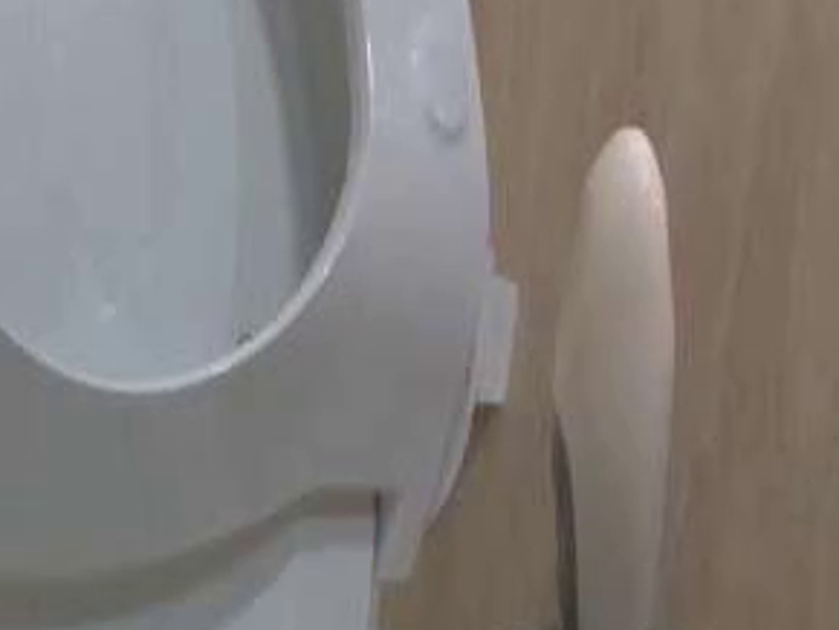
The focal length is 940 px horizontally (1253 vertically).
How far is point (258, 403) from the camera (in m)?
0.42
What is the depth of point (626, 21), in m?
0.85
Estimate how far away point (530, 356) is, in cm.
90.0
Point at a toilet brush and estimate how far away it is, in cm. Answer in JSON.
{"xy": [611, 432], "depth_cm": 17.5}
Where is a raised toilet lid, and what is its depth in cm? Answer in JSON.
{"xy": [389, 47], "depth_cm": 46.2}
